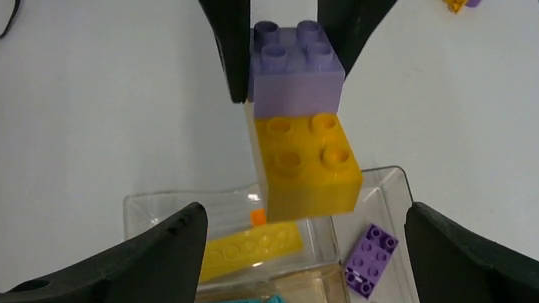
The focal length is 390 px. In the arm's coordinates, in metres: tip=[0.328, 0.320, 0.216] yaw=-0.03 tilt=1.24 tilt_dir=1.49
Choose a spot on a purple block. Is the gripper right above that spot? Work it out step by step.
Purple block: pixel (298, 74)
Where the gripper would land: (305, 216)
Offset right in the image: about -0.007 m
Offset up in the image: about 0.042 m
Image right, in the arm's axes = (cos(yaw), sin(yaw)) = (cos(-0.03), sin(-0.03)) = (1.000, -0.030)
Image up, in the arm's axes = (-sin(yaw), cos(yaw)) = (0.030, 1.000)
Move = offset right * image right + offset up * image up = -0.007 * (1.000, -0.030) + 0.042 * (0.030, 1.000) = (-0.006, 0.042) m
Target = tip + move = (0.328, 0.320) + (-0.006, 0.042) = (0.322, 0.362) m
Distance to move = sqrt((-0.006)^2 + 0.042^2) = 0.042 m
Lined up (within 0.02 m)? 0.042 >= 0.02, so no
